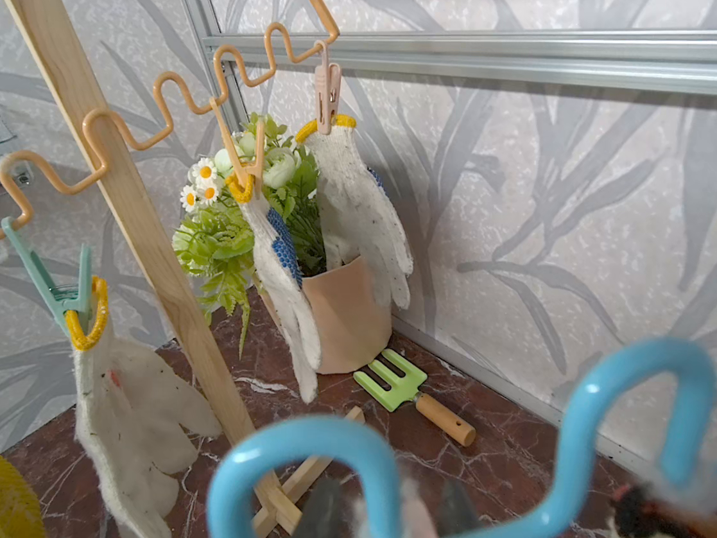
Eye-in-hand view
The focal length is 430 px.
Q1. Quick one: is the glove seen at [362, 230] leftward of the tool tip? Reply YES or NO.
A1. YES.

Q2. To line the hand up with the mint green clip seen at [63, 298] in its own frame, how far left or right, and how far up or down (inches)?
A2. You'd move 7.8 in left and 2.1 in down.

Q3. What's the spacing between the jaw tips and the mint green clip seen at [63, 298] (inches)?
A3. 10.2 in away.

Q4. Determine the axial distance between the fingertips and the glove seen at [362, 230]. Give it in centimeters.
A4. Roughly 36.6 cm.

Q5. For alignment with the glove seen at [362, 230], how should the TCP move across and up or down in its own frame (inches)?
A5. It's 1.1 in left and 4.1 in down in the gripper's frame.

